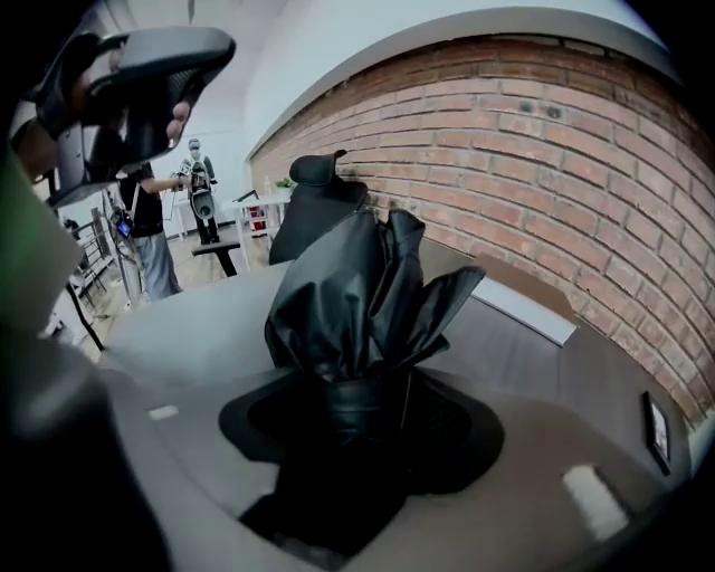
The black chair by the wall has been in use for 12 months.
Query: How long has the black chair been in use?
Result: The black chair has been in use for 12 months.
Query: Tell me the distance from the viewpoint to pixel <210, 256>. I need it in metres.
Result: 1.845 m
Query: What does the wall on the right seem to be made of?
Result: Reddish bricks
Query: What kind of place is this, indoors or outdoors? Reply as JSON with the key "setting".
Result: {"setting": "indoors"}
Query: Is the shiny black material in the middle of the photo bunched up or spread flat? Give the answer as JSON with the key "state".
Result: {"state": "bunched up"}
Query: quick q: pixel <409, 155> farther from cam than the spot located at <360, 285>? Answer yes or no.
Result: yes
